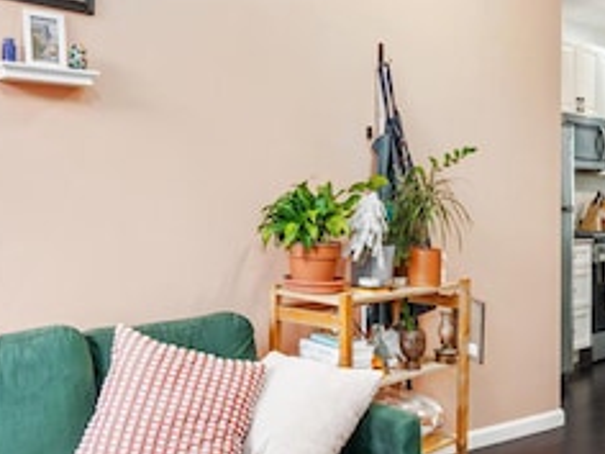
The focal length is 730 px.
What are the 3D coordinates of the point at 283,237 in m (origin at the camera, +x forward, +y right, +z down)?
(2.59, -0.07, 0.03)

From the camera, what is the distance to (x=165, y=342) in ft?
7.58

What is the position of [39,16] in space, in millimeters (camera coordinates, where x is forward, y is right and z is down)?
(2236, -821, -659)

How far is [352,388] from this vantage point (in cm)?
217

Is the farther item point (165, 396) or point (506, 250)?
point (506, 250)

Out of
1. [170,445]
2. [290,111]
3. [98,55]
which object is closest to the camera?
[170,445]

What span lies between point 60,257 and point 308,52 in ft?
4.33

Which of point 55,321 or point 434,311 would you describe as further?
point 434,311

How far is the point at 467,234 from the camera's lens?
11.8 ft

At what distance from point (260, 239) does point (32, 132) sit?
96cm

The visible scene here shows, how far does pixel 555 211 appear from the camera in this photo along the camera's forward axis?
13.2 feet

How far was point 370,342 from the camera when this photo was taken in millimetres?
2873

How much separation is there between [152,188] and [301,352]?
864 millimetres

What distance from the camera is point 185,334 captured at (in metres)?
2.37

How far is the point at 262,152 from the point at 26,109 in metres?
0.93

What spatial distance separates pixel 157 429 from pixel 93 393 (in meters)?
0.25

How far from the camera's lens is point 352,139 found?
10.4 ft

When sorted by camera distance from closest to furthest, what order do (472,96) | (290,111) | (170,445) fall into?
(170,445), (290,111), (472,96)

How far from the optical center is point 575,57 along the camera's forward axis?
5.73 metres

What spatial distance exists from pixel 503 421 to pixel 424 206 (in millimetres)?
1433

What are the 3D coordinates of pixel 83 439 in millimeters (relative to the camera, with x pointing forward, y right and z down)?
(2027, -604, 581)

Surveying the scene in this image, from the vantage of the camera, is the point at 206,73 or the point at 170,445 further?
the point at 206,73

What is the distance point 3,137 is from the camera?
218cm
